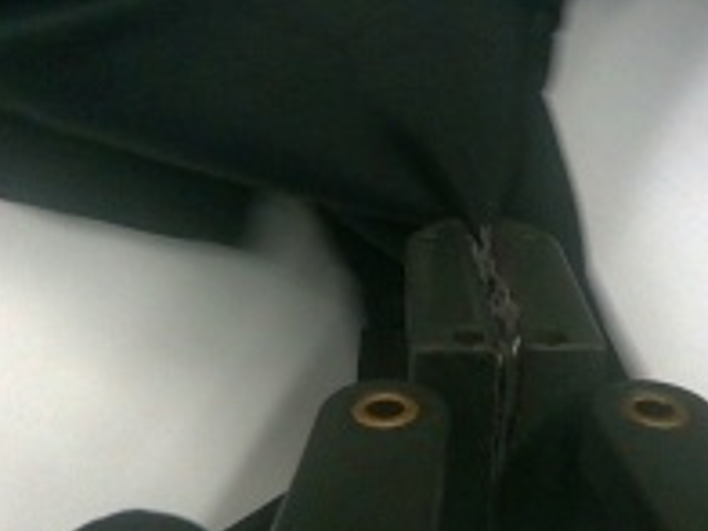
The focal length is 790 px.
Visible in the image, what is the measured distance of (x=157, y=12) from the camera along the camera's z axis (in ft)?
0.50

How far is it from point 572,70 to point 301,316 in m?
0.09

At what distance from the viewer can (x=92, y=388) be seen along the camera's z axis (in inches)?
6.40

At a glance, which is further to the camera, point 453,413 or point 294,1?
point 294,1

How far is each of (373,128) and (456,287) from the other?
0.06 metres

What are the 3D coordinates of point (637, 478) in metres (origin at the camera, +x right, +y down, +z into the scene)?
(0.023, 0.018, 0.063)

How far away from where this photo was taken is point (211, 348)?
0.17 metres

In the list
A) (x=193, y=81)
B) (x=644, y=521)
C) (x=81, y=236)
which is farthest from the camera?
(x=81, y=236)

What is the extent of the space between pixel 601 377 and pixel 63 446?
0.381 ft

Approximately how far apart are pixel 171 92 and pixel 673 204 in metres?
0.11

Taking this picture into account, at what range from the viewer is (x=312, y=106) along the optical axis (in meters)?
0.14

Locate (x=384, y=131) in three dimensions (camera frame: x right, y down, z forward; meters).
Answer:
(0.006, -0.024, 0.140)

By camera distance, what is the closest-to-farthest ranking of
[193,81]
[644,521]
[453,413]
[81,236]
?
[644,521], [453,413], [193,81], [81,236]

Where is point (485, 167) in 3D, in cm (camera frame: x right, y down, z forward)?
(2.3, -1.7, 13.6)

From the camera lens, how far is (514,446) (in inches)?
3.23

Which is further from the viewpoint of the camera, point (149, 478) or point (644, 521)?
point (149, 478)

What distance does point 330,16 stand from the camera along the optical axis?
0.489ft

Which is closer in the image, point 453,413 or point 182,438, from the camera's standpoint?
point 453,413

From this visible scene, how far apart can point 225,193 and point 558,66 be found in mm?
87

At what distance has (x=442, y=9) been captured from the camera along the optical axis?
0.511ft

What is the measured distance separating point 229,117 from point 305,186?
0.063 feet

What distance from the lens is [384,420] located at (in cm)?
7.4

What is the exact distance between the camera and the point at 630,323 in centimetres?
16.2
